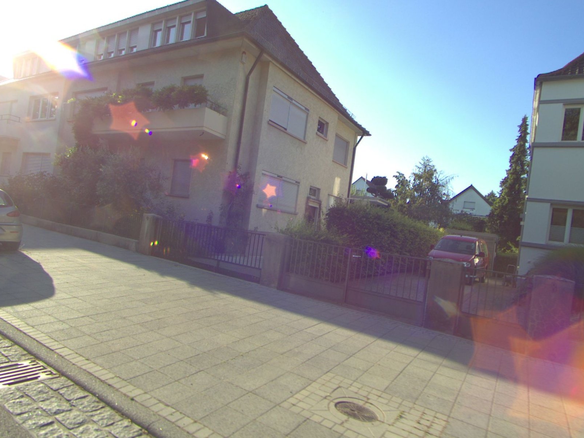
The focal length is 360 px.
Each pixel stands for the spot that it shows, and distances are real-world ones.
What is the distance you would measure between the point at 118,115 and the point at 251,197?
19.5 ft

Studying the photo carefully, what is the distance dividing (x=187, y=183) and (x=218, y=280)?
7.14 m

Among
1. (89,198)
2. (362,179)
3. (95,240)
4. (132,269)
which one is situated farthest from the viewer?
(362,179)

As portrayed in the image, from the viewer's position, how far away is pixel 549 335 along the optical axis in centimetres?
487

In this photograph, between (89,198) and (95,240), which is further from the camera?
(89,198)

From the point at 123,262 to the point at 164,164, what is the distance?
6.86 meters

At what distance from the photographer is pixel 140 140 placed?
15470mm

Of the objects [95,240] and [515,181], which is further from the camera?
[515,181]

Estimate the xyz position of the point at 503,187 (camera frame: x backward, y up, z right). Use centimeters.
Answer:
(-3710, 316, 2214)

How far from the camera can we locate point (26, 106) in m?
21.1

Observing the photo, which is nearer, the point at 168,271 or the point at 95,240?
the point at 168,271

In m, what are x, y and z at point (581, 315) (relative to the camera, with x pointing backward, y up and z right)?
(-5.96, -1.58, 4.95)

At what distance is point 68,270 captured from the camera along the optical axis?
6959mm

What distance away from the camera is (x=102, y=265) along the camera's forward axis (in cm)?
787

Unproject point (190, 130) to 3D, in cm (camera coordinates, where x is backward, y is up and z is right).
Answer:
(-1230, 287, -339)

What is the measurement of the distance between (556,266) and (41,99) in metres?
24.4

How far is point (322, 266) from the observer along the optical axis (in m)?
8.38

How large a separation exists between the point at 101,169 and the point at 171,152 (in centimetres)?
340

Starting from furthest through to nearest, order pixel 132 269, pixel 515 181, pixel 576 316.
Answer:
pixel 515 181 > pixel 132 269 > pixel 576 316

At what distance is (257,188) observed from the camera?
1353 cm

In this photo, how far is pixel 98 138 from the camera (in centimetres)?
1646

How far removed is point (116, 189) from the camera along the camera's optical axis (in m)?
11.4

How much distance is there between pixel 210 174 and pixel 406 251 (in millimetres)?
7892
